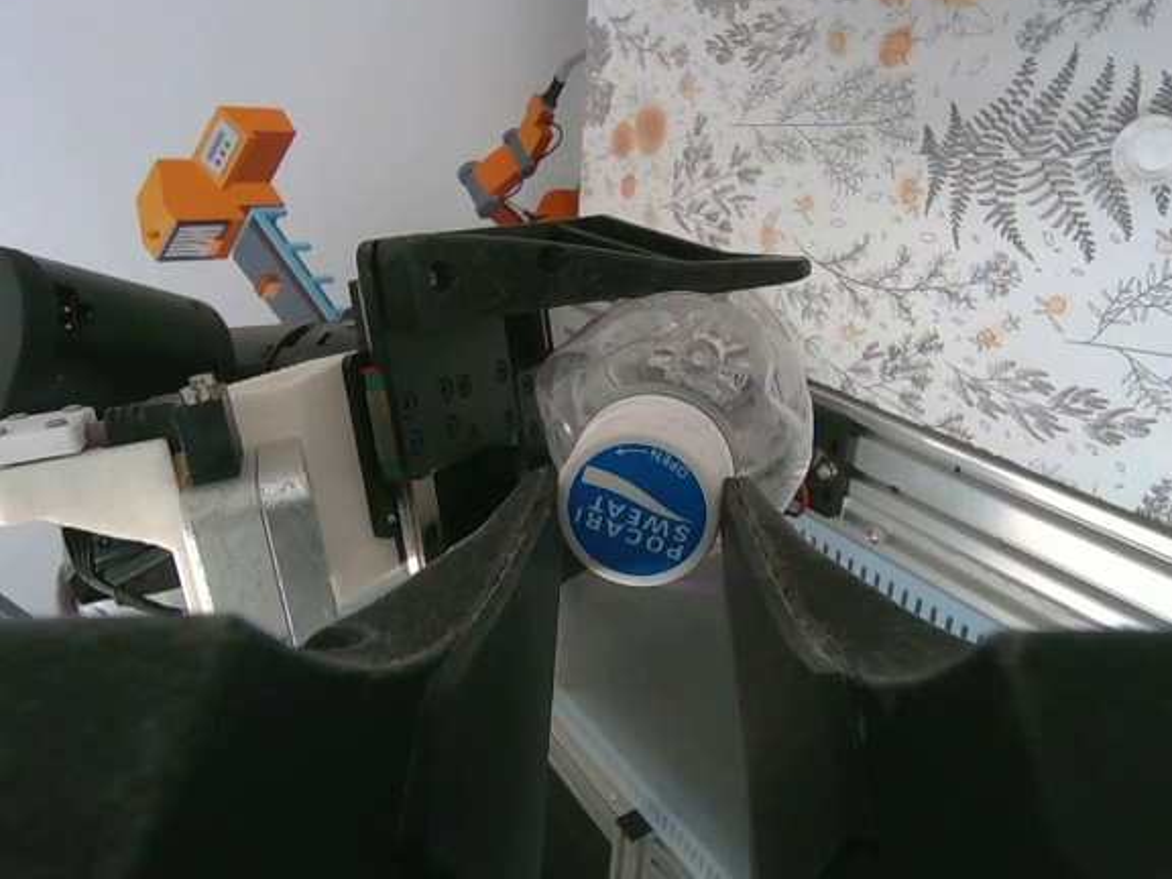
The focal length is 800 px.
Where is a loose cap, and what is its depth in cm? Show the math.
Pixel: (1154, 147)
Opposite edges: (1151, 117), (1155, 184)
Size in pixels = √((1155 − 1151)² + (184 − 117)²) = 67 px
True size ≈ 2.9 cm
Depth = focal length × true size / size in pixels = 800 × 2.9 / 67 = 34.6 cm
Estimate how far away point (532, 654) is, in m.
0.107
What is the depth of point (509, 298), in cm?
20.5
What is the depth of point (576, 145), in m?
0.801
